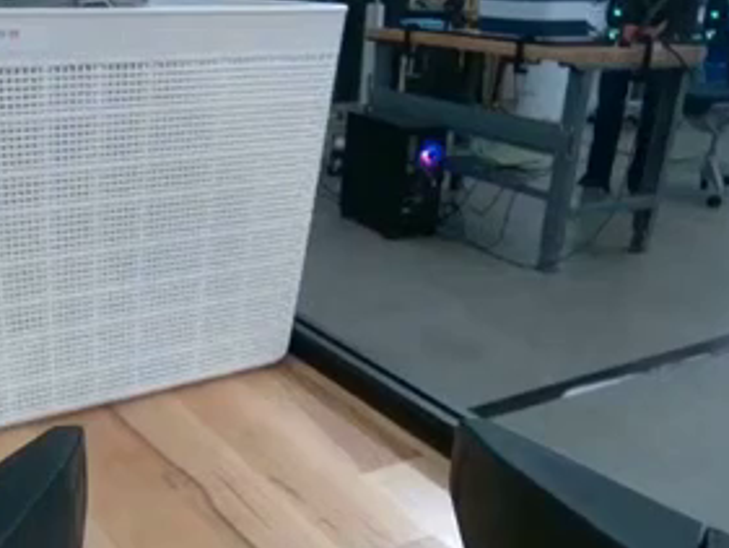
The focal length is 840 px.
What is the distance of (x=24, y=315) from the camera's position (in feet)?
1.36

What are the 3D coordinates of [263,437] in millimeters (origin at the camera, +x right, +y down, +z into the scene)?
(-56, 90, 460)

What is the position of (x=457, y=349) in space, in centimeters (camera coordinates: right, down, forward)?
(27.9, 23.9, 272.7)

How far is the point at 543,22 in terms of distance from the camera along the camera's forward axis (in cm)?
341.5

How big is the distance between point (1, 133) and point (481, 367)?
233.4cm

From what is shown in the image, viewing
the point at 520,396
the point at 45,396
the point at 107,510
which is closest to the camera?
the point at 107,510

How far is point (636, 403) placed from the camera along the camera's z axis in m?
2.50

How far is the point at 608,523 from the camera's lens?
7.9cm

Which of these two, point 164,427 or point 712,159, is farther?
point 712,159

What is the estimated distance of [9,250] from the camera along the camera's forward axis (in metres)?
0.39

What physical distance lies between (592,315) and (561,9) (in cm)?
117.5

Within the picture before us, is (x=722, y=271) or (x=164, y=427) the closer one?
(x=164, y=427)

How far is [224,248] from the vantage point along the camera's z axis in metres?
0.47

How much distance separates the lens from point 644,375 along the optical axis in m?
2.67

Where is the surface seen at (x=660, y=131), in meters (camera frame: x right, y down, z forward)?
(1.152, -0.561, 3.671)

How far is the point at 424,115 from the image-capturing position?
3.63 m

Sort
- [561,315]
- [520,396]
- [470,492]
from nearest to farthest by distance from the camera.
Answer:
1. [470,492]
2. [520,396]
3. [561,315]

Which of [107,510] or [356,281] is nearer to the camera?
[107,510]

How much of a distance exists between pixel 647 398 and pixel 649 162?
4.814ft

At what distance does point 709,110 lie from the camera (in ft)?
13.45

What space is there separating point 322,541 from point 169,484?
84 mm

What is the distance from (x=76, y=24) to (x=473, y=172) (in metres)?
3.36

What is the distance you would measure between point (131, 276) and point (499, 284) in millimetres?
2947
